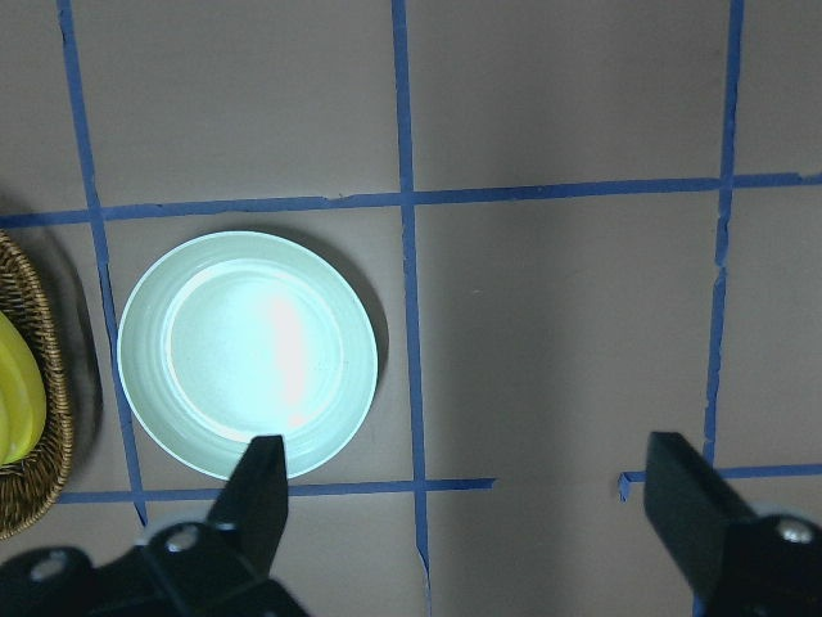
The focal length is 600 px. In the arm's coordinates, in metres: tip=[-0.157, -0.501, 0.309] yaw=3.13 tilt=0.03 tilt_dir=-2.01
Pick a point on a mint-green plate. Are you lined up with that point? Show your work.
Mint-green plate: at (247, 337)
Where the gripper would land: (441, 282)
Gap right in the picture ≈ -0.153 m
Gap up in the picture ≈ -0.040 m
Picture right, in the arm's axes = (cos(yaw), sin(yaw)) = (cos(3.13), sin(3.13)) = (-1.000, 0.012)
Picture up, in the arm's axes = (-sin(yaw), cos(yaw)) = (-0.012, -1.000)
Move = gap right × picture right + gap up × picture up = -0.153 × (-1.000, 0.012) + (-0.040) × (-0.012, -1.000) = (0.153, 0.038) m
Target = tip + move = (-0.157, -0.501) + (0.153, 0.038) = (-0.004, -0.463) m
Length of the move = √(0.153² + 0.038²) = 0.158 m
Lined up (within 0.02 m)? 0.158 ≥ 0.02, so no
